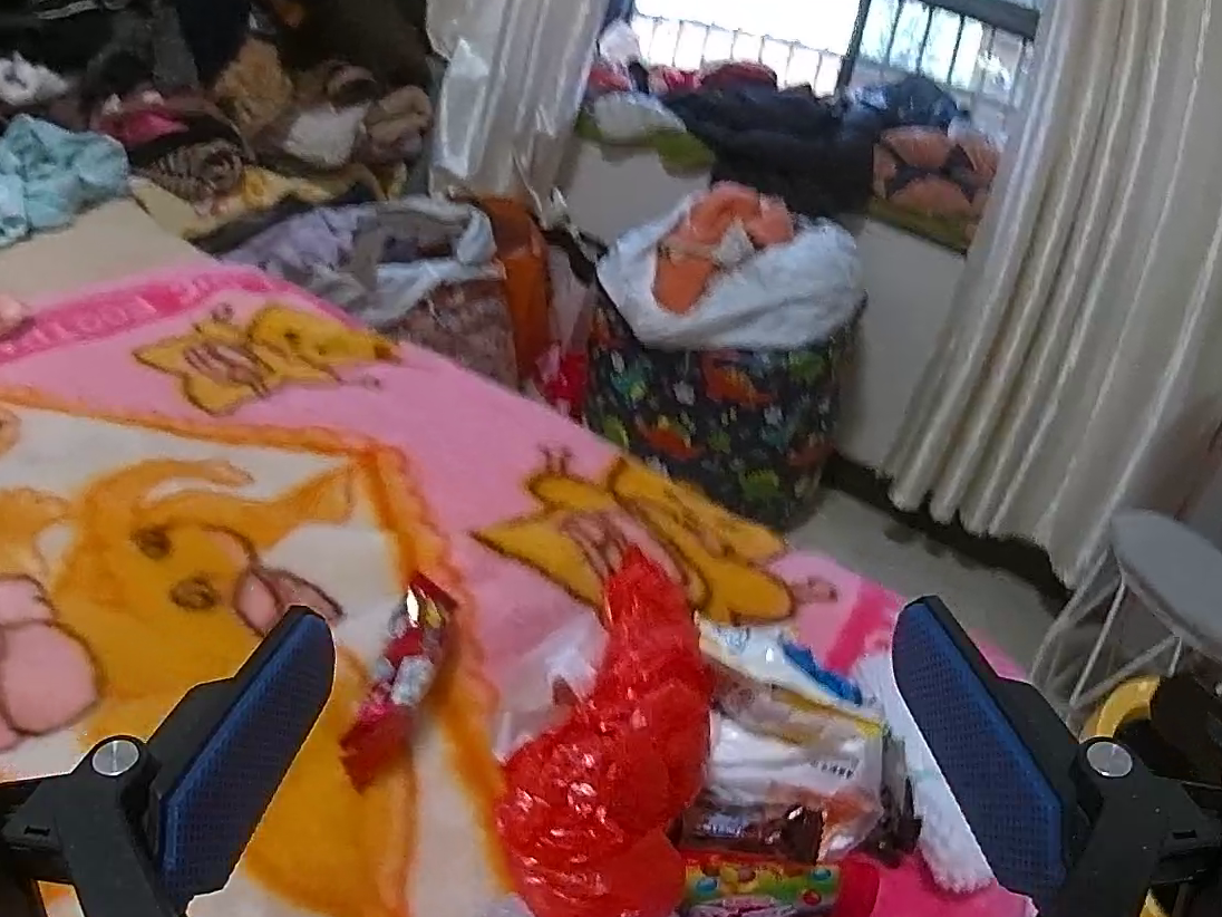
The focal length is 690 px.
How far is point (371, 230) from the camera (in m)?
1.299
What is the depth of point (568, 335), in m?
1.775
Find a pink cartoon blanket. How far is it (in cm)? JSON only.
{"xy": [61, 455], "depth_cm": 34.6}
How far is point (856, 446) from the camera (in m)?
1.546
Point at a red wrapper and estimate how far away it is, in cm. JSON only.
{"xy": [403, 676], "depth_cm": 25.3}
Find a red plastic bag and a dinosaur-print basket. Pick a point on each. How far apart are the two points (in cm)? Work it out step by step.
Red plastic bag: at (594, 792), depth ~ 16.7 cm
Dinosaur-print basket: at (737, 425), depth ~ 122.2 cm
Gap in the image plane ~ 26.4 cm
Depth gap = 122.2 - 16.7 = 105.5 cm
Total distance = sqrt(gap in the image plane**2 + depth gap**2) = sqrt(26.4**2 + 105.5**2) = 108.8 cm
